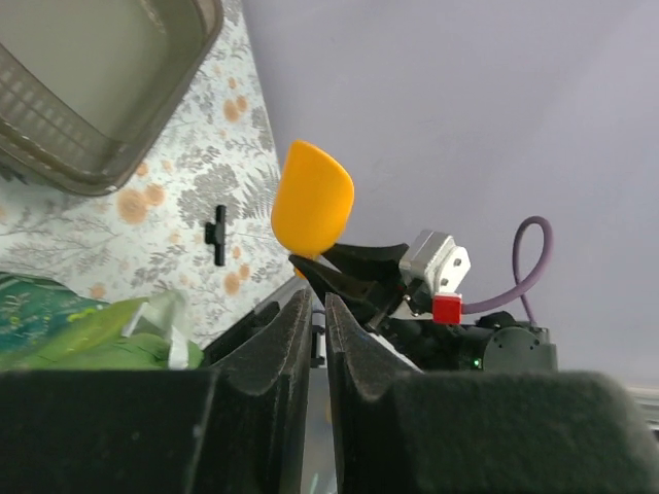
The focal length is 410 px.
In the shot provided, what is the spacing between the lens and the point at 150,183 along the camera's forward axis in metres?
0.551

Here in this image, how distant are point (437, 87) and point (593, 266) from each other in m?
0.413

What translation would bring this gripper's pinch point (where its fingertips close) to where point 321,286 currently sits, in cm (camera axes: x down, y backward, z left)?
(1.6, -24.0, -0.2)

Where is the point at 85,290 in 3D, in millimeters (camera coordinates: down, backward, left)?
(46, -462, 272)

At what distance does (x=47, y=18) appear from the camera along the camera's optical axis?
438 mm

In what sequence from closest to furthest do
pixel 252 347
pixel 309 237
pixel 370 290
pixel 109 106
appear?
pixel 252 347 → pixel 309 237 → pixel 370 290 → pixel 109 106

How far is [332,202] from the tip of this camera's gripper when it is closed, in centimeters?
15.0

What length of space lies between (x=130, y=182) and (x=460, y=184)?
1.819 feet

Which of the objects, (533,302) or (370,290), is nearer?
(370,290)

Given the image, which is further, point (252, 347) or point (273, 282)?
point (273, 282)

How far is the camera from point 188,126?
620 millimetres

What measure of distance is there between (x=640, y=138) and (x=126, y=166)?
0.712 m

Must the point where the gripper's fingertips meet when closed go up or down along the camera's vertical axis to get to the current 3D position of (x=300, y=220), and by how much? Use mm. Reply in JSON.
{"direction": "up", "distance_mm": 40}

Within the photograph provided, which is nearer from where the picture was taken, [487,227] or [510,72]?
[510,72]

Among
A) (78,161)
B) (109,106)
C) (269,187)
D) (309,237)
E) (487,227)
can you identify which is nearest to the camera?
(309,237)

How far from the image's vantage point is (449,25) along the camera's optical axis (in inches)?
26.25

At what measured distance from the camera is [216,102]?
2.231ft

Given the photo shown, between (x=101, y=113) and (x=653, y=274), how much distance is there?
0.858 metres

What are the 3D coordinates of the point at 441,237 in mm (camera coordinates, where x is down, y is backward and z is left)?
(-10, -289, -86)

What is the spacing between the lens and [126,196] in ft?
1.691

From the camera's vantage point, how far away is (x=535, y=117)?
0.654 meters

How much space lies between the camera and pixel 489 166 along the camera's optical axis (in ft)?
2.337

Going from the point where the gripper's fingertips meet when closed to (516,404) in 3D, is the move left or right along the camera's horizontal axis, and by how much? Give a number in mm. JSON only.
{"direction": "right", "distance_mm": 17}

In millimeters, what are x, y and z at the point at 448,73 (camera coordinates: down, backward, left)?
(-306, -692, -219)

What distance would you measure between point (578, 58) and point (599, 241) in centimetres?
29.7

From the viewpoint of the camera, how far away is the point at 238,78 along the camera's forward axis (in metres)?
0.737

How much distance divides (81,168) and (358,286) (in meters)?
0.288
